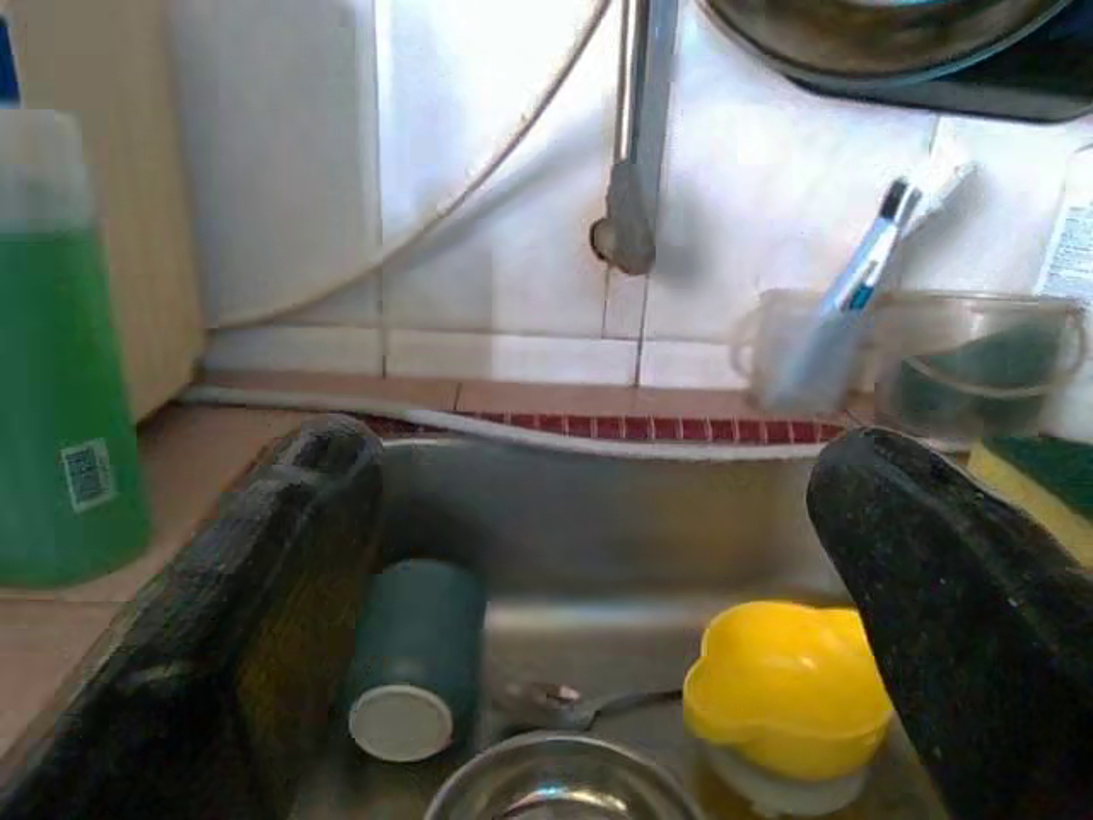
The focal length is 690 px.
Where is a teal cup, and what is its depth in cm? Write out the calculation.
Position in the image: (412, 684)
Edges: (405, 760), (424, 560)
Size in pixels = √((424 − 405)² + (760 − 560)²) = 201 px
Actual size ≈ 11.2 cm
Depth = focal length × actual size / size in pixels = 690 × 11.2 / 201 = 38.4 cm
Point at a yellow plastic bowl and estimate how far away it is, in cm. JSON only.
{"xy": [783, 687], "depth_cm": 39.1}
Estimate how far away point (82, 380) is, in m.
0.243
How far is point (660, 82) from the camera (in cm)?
44.6
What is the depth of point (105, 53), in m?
0.318
